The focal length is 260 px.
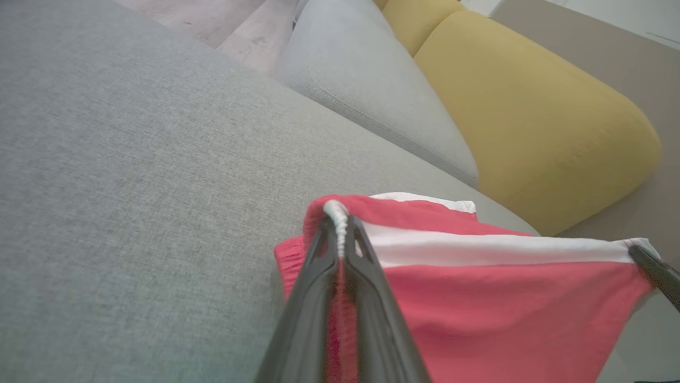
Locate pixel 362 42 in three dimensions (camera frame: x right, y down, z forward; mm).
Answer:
(64, -484, 773)

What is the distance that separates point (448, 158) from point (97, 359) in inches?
26.02

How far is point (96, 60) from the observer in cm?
18.5

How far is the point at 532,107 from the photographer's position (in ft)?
2.298

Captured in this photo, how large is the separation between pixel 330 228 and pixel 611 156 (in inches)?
31.13

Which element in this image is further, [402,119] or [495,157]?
[495,157]

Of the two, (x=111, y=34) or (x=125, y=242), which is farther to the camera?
(x=111, y=34)

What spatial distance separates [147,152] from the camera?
0.159 meters

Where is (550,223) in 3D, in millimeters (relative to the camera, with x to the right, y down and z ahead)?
(607, 58, 737)

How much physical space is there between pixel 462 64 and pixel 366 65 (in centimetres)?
61.9

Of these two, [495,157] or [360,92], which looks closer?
[360,92]

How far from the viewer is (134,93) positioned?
18.3cm

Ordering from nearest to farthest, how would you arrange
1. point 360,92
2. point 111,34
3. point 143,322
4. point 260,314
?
point 143,322 → point 260,314 → point 111,34 → point 360,92

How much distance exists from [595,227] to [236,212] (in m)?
0.968

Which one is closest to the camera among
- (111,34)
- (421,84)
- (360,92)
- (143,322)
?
(143,322)

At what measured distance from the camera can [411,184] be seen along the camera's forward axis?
0.319m

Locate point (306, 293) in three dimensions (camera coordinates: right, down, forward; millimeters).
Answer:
(-9, 24, 68)

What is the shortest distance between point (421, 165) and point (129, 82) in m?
0.350

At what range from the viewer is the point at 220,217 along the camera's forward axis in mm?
159

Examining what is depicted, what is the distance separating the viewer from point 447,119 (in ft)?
2.589

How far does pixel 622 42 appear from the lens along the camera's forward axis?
32.33 inches

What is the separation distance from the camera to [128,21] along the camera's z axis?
24.4cm

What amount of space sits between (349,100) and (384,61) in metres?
0.338
